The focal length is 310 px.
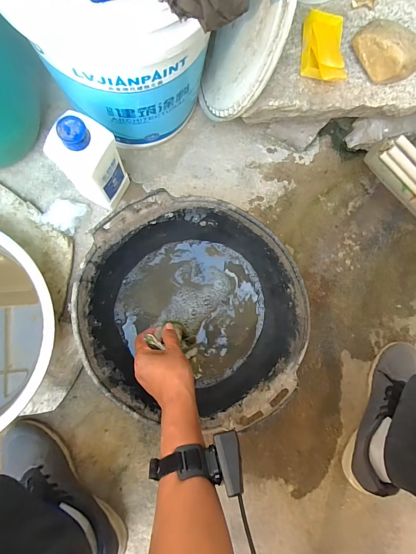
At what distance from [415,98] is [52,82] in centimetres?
63.7

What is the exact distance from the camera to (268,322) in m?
0.623

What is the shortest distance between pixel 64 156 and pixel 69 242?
197 mm

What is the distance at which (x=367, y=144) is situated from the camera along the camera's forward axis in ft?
2.190

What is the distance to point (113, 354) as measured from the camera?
58.0 cm

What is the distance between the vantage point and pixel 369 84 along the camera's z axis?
56.5cm

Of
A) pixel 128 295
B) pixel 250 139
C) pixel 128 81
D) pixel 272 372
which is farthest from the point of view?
pixel 250 139

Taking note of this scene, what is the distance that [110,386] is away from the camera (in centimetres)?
49.3

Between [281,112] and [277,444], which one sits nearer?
[281,112]

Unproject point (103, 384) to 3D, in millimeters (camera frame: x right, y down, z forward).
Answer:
(-165, 170, 485)

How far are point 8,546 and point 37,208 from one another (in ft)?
1.746

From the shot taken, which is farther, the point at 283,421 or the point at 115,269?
the point at 283,421

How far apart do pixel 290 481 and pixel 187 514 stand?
41.1cm

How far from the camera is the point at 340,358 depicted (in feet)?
2.241

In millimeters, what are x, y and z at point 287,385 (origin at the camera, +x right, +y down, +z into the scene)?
(134, 184, 520)

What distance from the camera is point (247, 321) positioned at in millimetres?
620

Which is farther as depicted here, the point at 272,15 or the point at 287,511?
the point at 287,511

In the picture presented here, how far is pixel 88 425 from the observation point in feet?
2.036

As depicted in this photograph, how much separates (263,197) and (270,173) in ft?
0.179

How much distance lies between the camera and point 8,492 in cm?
40.9

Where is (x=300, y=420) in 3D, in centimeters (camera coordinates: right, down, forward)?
(19.8, 30.8, 65.9)

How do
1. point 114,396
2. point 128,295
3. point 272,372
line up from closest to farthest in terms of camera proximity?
point 114,396
point 272,372
point 128,295

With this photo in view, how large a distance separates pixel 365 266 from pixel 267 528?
0.602m
